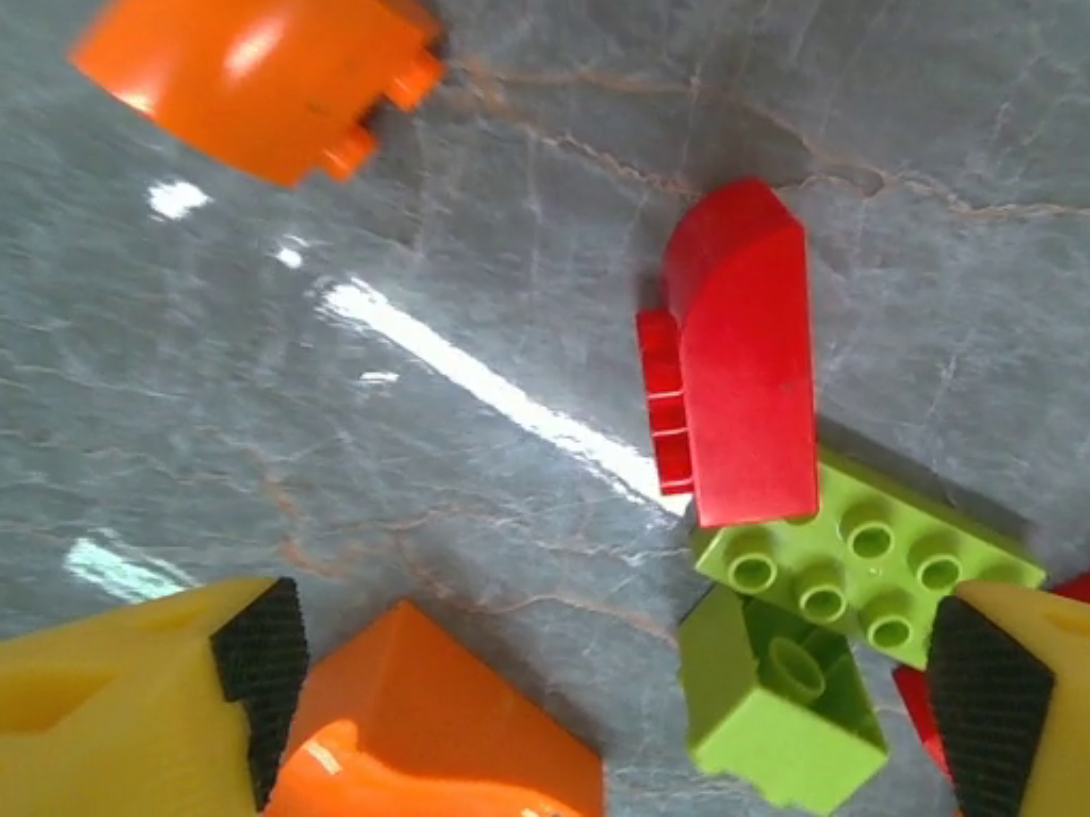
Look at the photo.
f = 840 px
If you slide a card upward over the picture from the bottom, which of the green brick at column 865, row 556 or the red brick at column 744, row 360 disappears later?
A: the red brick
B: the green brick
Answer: A: the red brick
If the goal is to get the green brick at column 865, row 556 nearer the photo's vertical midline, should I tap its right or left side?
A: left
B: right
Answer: B: right
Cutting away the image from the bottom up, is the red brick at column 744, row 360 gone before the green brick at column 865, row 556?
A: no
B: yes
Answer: A: no
